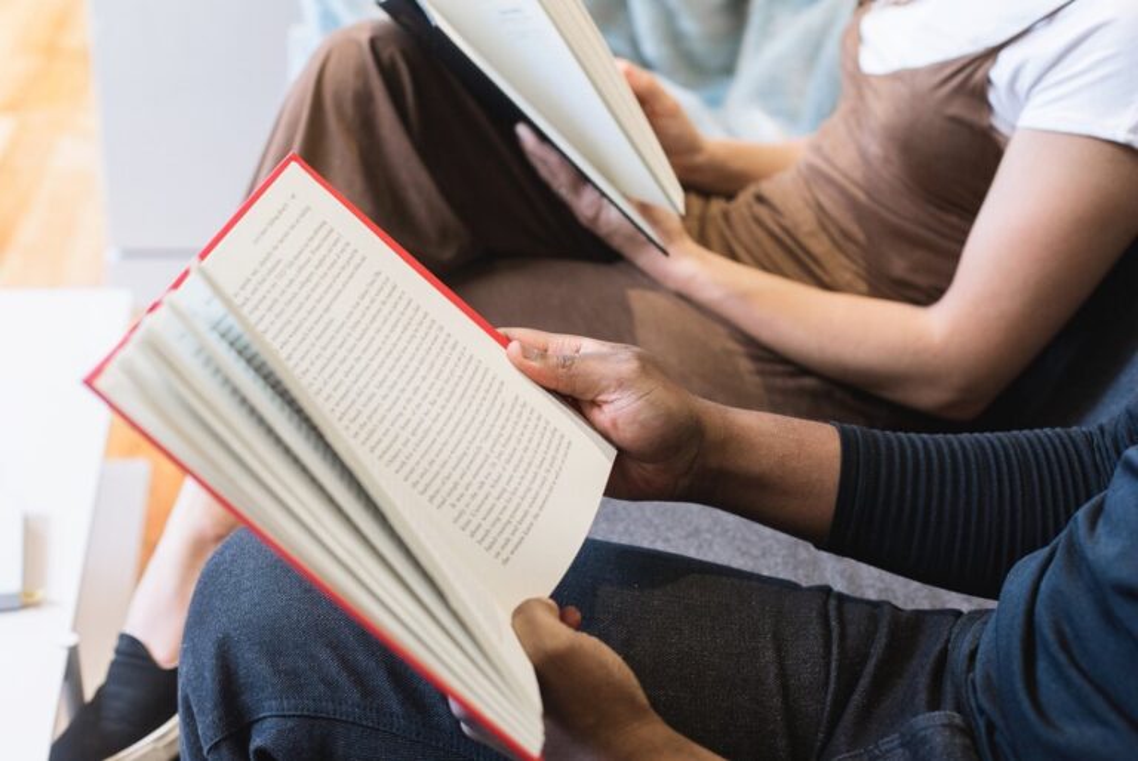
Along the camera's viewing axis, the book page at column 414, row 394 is thirty-one inches out.
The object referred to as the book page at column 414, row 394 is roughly eight inches long.
